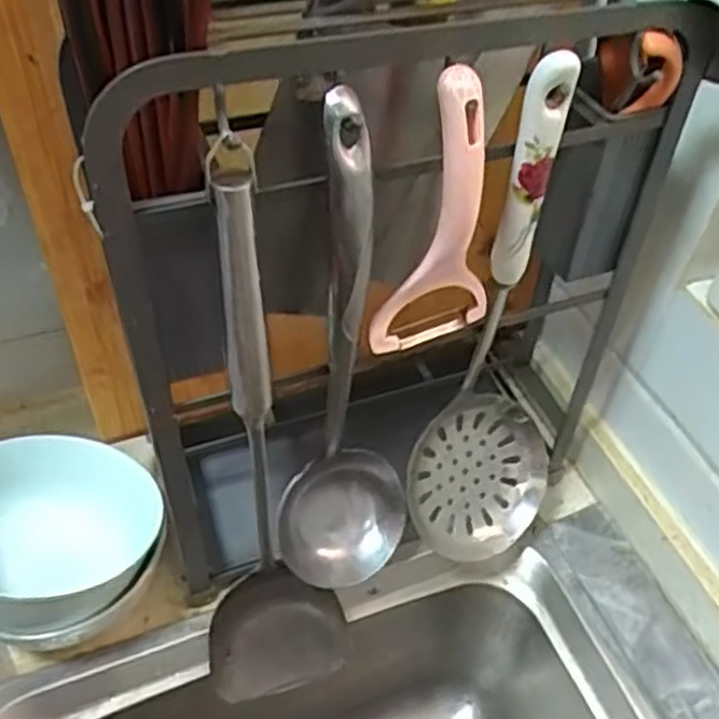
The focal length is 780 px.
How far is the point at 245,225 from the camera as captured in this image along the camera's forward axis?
1.054ft

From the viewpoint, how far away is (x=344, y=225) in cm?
35.1

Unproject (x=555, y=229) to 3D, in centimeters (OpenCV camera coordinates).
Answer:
(12.6, -8.4, 49.2)

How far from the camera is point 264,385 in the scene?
1.259 feet

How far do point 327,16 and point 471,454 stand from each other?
0.326m

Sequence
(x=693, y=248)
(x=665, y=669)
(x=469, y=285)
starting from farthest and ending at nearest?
1. (x=665, y=669)
2. (x=693, y=248)
3. (x=469, y=285)

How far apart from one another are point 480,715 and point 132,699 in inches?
12.30

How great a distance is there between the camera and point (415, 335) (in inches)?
16.66

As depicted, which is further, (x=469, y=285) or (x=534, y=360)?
(x=534, y=360)

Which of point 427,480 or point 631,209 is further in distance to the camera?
point 427,480

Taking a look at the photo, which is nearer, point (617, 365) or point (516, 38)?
point (516, 38)

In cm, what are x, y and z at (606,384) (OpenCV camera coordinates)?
(19.2, 1.9, 59.9)

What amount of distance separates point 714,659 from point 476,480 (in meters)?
0.198

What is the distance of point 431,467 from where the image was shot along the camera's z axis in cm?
53.4

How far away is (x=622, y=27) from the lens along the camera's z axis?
1.172 feet

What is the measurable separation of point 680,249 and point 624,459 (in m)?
0.177

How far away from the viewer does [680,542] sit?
545 mm

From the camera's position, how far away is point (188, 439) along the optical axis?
54.3 centimetres

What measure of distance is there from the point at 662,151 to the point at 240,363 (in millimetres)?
254

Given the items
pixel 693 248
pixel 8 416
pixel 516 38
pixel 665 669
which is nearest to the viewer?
pixel 516 38

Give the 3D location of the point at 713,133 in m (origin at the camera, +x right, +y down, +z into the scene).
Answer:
(0.207, -0.132, 0.443)

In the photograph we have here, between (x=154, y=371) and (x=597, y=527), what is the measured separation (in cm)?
38.6

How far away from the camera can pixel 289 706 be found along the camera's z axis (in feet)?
2.026
